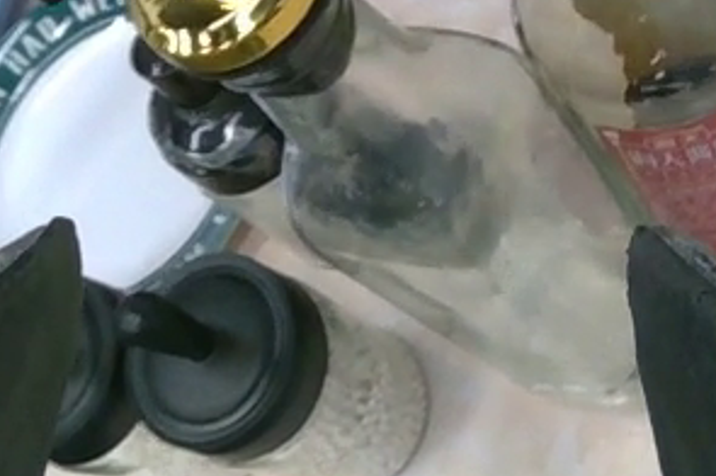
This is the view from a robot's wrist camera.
<question>If a marble started at the green-rimmed plate located at column 47, row 154 and rolled straight toward the right edge of the photo, would it cross the photo's centre line?
[1] no [2] yes</question>
<answer>[2] yes</answer>
<question>In the camera view, does sliding the black-lidded jar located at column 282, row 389 away from the bottle located at column 654, row 8 mean moving it right or left?
[1] left [2] right</question>
<answer>[1] left</answer>
<question>If this photo were rotated a quarter turn clockwise, would the black-lidded jar end up above or below the bottle located at column 654, row 8?
[1] below [2] above</question>
<answer>[2] above</answer>
<question>If you counted objects on each side of the photo's vertical midline, which side's count, right or left, would leave out the green-rimmed plate located at column 47, row 154?
[1] right [2] left</question>
<answer>[1] right</answer>
